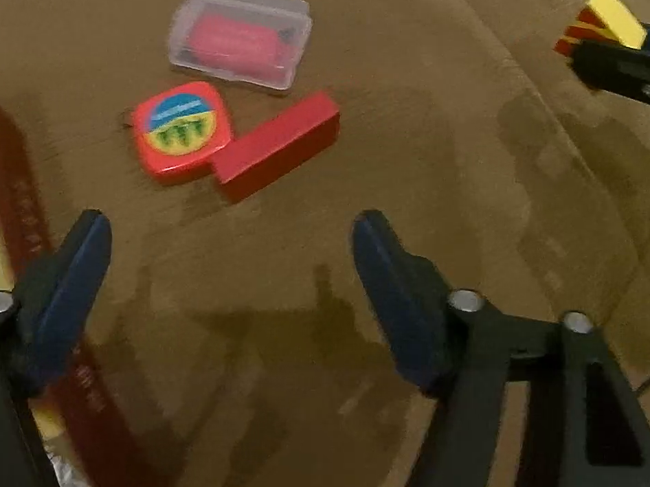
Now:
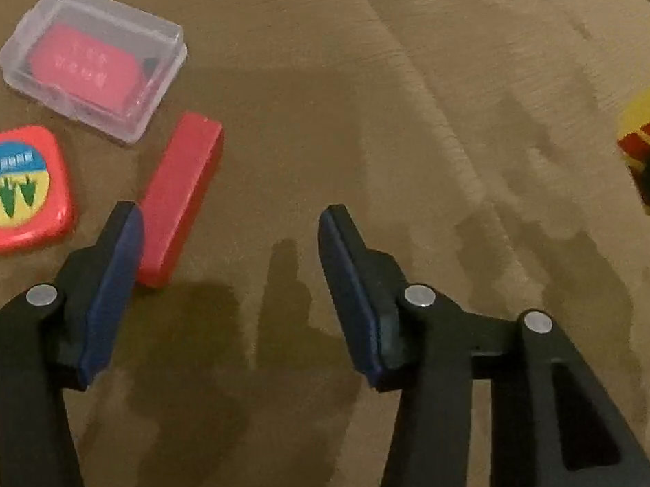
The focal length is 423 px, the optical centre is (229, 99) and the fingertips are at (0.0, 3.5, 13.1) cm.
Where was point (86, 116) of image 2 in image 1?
[239, 76]
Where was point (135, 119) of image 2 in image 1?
[281, 74]
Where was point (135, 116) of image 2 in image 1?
[280, 72]
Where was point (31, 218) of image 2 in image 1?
[203, 145]
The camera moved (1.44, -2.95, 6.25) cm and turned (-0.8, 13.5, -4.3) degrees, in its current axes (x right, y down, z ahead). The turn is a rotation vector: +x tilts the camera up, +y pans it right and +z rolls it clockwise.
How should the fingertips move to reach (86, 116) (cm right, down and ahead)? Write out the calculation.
Match in image 1: (239, 76)
Lens distortion: too large to triangulate
Depth by eye ≈ 18.5 cm
Right of the camera ≈ -6.6 cm
Down from the camera ≈ 0.8 cm
Offset = (right, down, depth) - fingertips = (-6.6, 0.8, 18.5) - (0.0, 3.5, 13.1) = (-6.6, -2.7, 5.4) cm
Would the fingertips close on that exact spot? no
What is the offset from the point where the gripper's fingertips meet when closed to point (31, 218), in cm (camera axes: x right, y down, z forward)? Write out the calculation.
Match in image 1: (203, 145)
Lens distortion: too large to triangulate
Depth by eye ≈ 14.6 cm
Right of the camera ≈ -7.7 cm
Down from the camera ≈ 4.6 cm
Offset = (right, down, depth) - fingertips = (-7.7, 4.6, 14.6) - (0.0, 3.5, 13.1) = (-7.7, 1.1, 1.5) cm
Would the fingertips close on that exact spot? no
